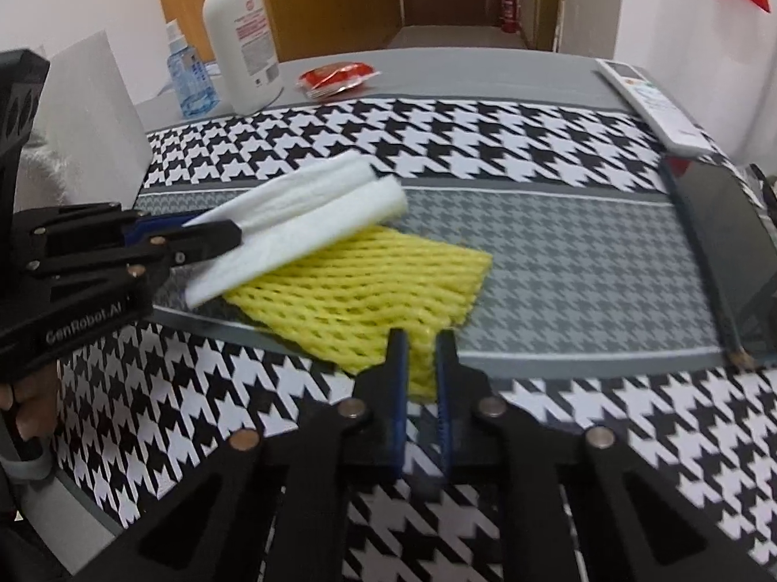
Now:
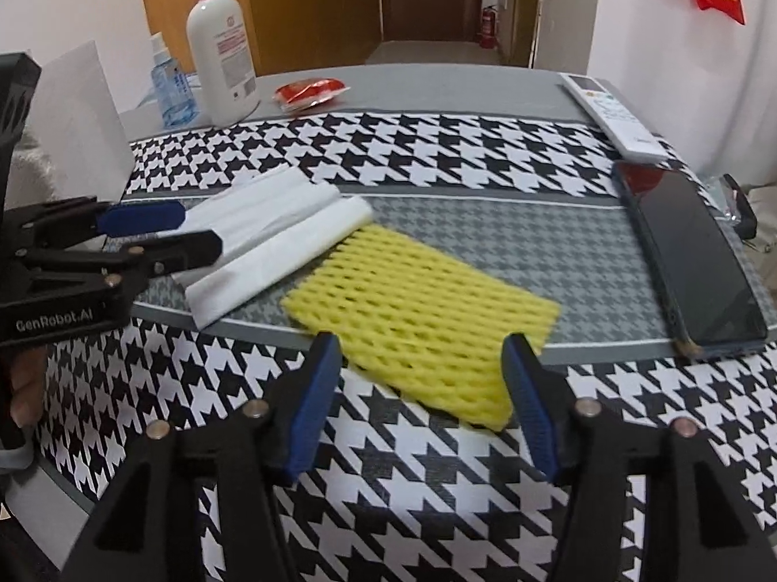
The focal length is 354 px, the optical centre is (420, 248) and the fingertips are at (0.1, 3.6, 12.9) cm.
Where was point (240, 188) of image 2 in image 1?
[266, 180]
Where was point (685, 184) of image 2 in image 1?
[729, 179]
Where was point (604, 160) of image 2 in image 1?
[650, 153]
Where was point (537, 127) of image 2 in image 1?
[578, 116]
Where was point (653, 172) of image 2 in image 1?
[699, 166]
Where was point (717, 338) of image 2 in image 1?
[766, 347]
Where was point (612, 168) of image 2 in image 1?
[659, 161]
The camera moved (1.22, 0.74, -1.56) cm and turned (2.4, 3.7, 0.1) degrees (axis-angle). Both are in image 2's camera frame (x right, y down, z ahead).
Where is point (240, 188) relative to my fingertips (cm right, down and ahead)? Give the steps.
Match in image 1: (266, 180)
Lens distortion: too large to triangulate
Estimated depth ≈ 22.9 cm
Right of the camera ≈ -12.9 cm
Down from the camera ≈ -4.3 cm
Offset = (right, down, depth) - fingertips = (-12.9, -4.3, 22.9) - (0.1, 3.6, 12.9) = (-13.0, -7.9, 10.0) cm
Would closing now pinch that exact spot? no
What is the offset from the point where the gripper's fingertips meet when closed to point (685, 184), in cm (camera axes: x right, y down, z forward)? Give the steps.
Match in image 1: (729, 179)
Lens distortion: too large to triangulate
Estimated depth ≈ 22.1 cm
Right of the camera ≈ 21.3 cm
Down from the camera ≈ -5.1 cm
Offset = (right, down, depth) - fingertips = (21.3, -5.1, 22.1) - (0.1, 3.6, 12.9) = (21.2, -8.7, 9.2) cm
Would closing now pinch that exact spot? no
